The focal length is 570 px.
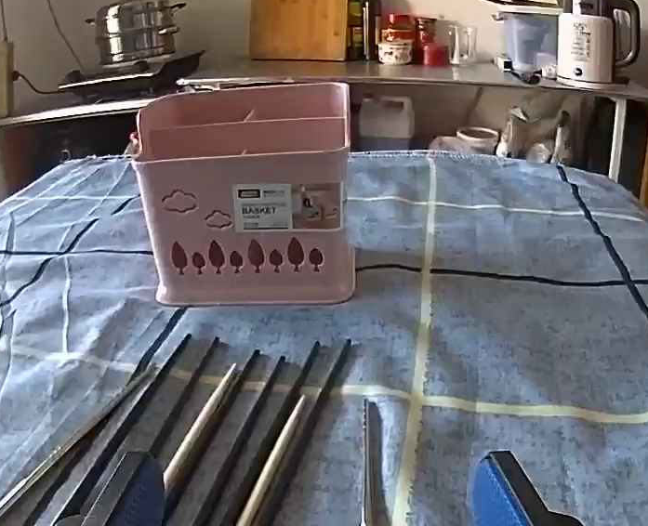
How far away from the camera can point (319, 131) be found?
15.87 inches

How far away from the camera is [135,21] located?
4.918ft

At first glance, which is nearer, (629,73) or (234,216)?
(234,216)

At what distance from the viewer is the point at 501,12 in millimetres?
1412

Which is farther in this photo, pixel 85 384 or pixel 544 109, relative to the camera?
pixel 544 109

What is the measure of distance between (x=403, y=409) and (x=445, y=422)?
0.93 inches

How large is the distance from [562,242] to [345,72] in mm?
1110

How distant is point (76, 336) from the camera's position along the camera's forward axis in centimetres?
37.4

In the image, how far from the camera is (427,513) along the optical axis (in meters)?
0.23

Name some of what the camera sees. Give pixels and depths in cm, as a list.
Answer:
- pink plastic utensil basket (249, 224): 38.9 cm

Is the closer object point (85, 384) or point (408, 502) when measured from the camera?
point (408, 502)

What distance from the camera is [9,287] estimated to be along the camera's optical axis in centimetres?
45.0

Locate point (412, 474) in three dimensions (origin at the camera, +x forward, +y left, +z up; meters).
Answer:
(0.253, -0.042, -0.098)

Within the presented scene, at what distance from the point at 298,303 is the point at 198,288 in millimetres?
75

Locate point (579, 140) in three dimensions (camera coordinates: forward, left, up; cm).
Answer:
(160.4, -77.8, 38.6)

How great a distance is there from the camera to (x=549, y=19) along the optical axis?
53.20 inches

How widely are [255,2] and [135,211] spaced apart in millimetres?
1351

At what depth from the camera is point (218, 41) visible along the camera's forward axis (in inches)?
71.10
